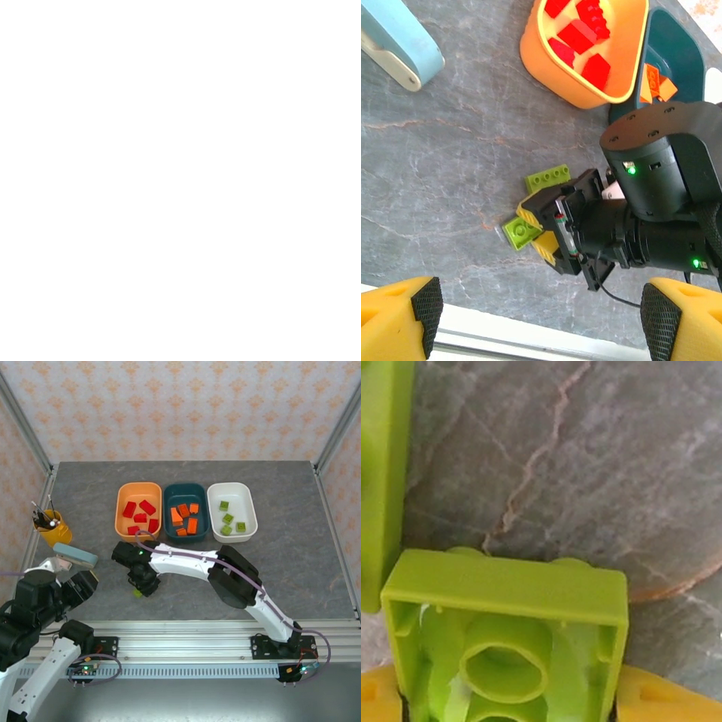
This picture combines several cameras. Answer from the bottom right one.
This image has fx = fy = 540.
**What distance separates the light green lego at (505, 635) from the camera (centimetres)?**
7.2 cm

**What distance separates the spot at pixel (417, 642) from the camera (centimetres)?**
8.1 cm

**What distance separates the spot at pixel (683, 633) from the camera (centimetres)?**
8.7 cm

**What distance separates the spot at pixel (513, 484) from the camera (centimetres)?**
7.3 cm

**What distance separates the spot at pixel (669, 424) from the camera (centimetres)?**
6.5 cm

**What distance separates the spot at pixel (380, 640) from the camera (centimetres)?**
9.6 cm

